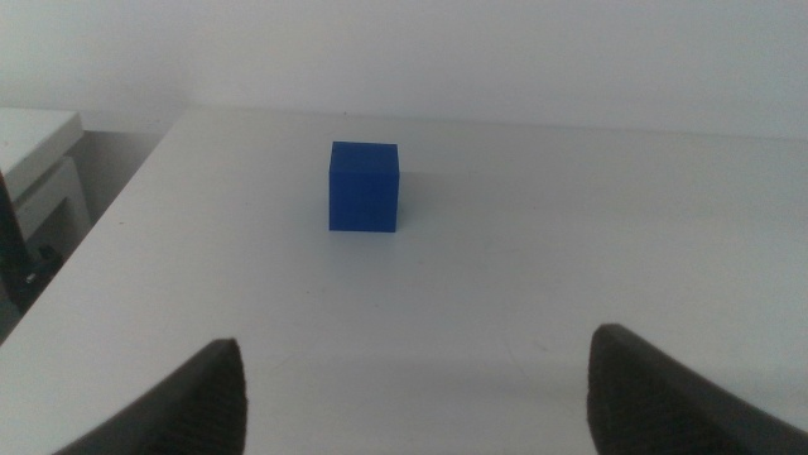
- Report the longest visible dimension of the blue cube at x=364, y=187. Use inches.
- 2.7 in
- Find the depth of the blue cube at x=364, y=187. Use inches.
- 16.3 in
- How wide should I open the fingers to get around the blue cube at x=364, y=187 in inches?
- 1.9 in
